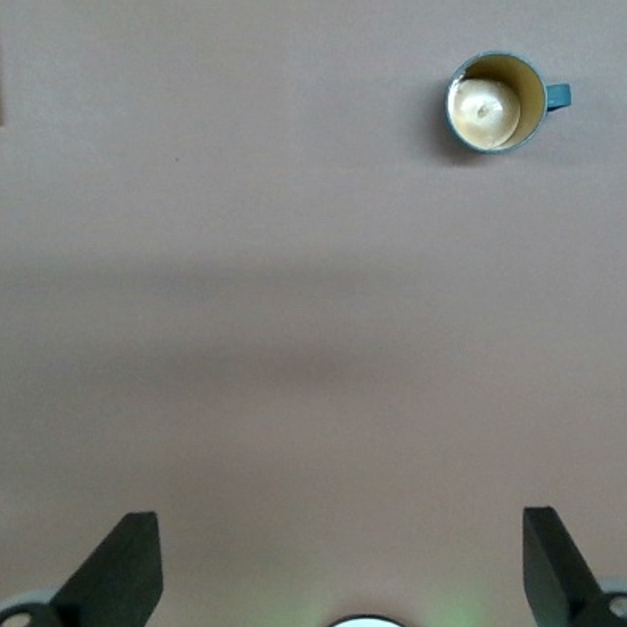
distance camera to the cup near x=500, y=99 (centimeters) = 59
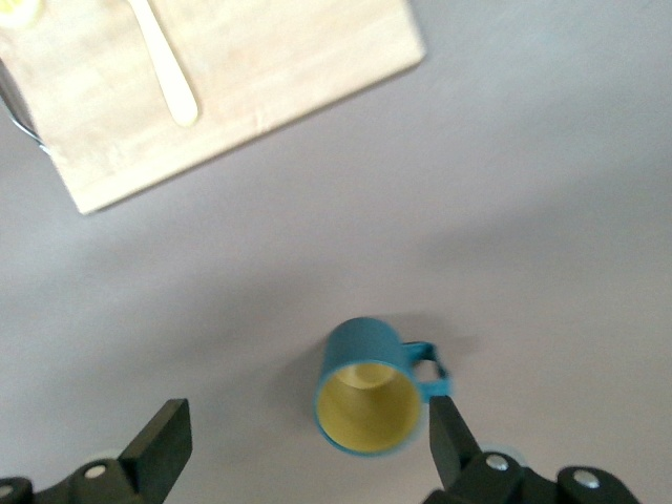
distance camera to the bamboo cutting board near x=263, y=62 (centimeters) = 33
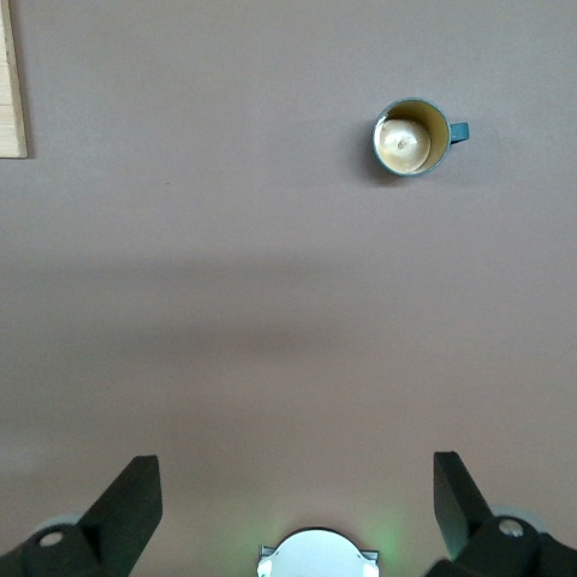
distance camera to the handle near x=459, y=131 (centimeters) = 53
